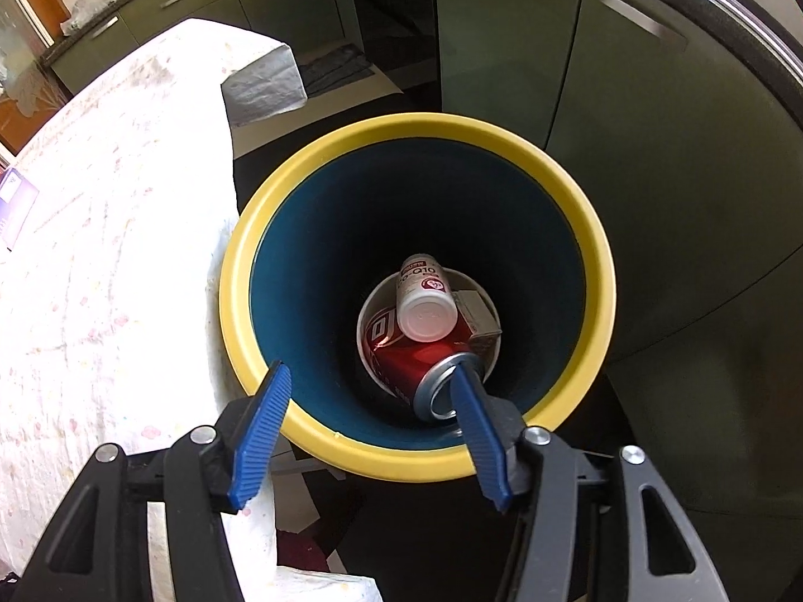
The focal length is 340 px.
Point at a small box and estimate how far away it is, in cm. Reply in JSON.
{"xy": [477, 318], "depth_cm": 29.0}
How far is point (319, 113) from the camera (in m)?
1.23
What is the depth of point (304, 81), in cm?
135.0
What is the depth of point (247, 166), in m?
1.18
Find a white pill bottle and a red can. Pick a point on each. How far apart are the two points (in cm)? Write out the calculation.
White pill bottle: pixel (425, 301), depth ~ 25.2 cm
Red can: pixel (418, 365), depth ~ 24.6 cm
Offset in the image plane ~ 4.7 cm
Depth offset = 25.2 - 24.6 = 0.6 cm
Straight-line distance = sqrt(offset in the image plane**2 + depth offset**2) = sqrt(4.7**2 + 0.6**2) = 4.7 cm
